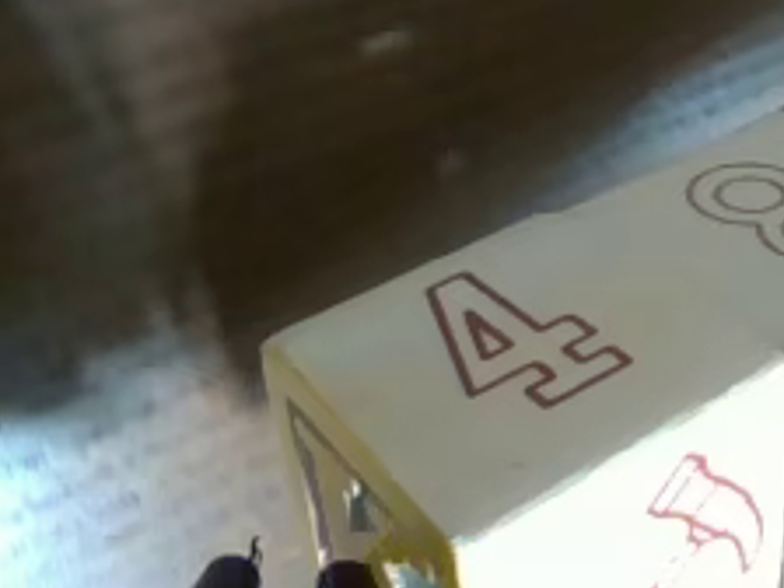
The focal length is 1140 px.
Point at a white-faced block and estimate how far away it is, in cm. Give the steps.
Position in the image: (533, 411)
Endpoints: (383, 571), (748, 331)
Span in the image = √((748 - 383)² + (571 - 331)²) = 437 px
Actual span ≈ 3.5 cm
Depth = focal length · actual span / span in the image = 1140 · 3.5 / 437 = 9.1 cm
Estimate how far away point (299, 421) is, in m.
0.098
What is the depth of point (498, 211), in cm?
12.6
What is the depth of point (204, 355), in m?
0.110
